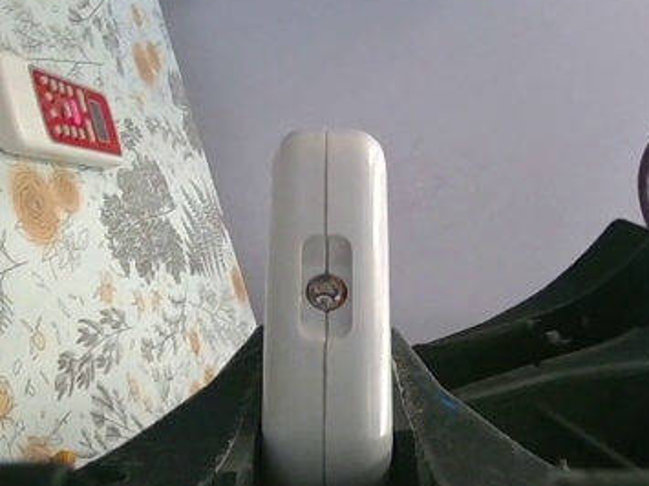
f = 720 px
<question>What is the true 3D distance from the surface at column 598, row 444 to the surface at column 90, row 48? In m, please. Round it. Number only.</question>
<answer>0.45</answer>
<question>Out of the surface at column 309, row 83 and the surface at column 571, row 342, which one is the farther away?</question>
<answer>surface at column 309, row 83</answer>
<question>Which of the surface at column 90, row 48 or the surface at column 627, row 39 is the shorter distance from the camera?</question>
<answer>surface at column 90, row 48</answer>
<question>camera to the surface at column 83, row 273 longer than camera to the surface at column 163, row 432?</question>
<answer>yes</answer>
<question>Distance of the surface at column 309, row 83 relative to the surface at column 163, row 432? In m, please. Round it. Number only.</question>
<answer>0.72</answer>
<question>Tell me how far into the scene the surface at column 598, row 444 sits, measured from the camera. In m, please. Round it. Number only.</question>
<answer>0.22</answer>
